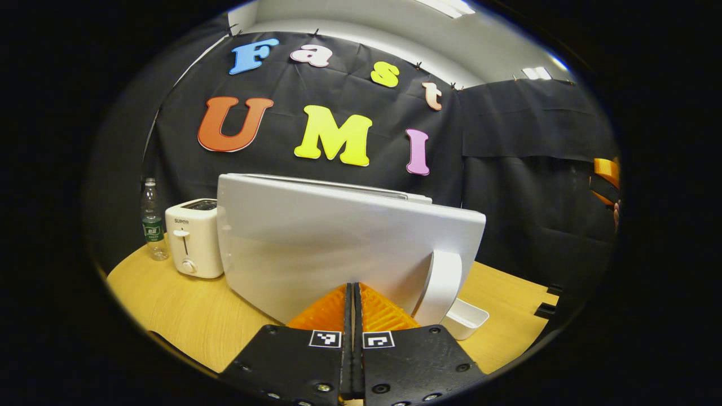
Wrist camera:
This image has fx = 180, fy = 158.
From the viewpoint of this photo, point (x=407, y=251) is 12.9 centimetres away.
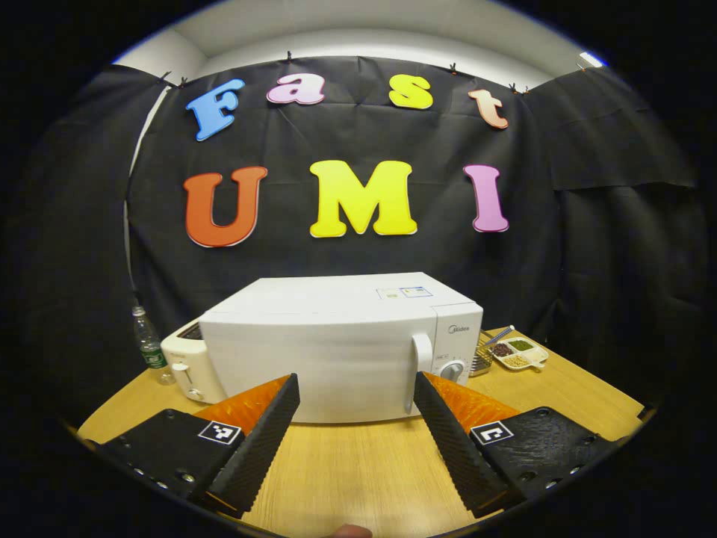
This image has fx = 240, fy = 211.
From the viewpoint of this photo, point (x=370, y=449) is 26.0 centimetres away.
